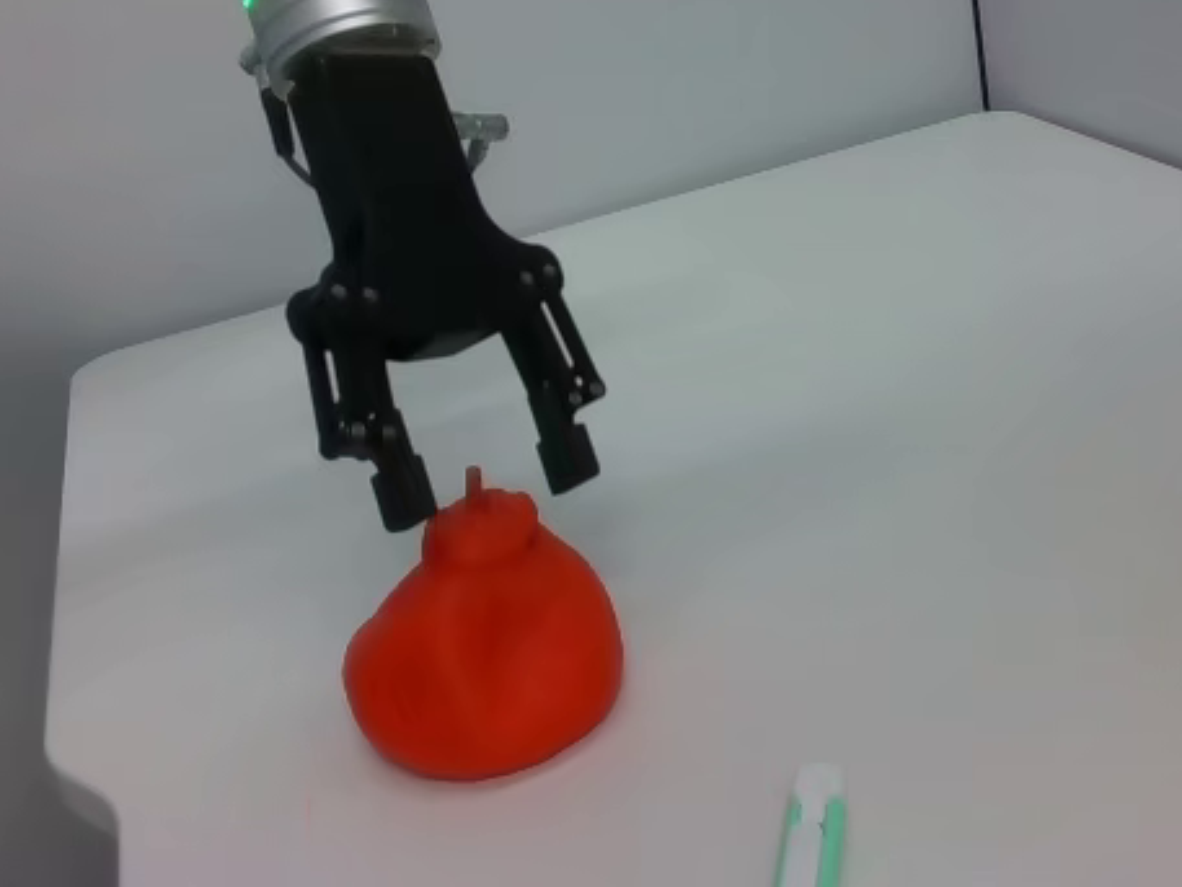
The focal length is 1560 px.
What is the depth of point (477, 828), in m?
0.451
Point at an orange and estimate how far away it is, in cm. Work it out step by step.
Pixel: (482, 640)
Endpoints: (415, 773), (567, 545)
Size in pixels = √((567 − 415)² + (773 − 545)²) = 274 px
Real size ≈ 7.9 cm
Distance from the camera = focal length × real size ÷ size in pixels = 1560 × 7.9 ÷ 274 = 45.0 cm
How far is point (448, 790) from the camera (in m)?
0.469
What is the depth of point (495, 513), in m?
0.473
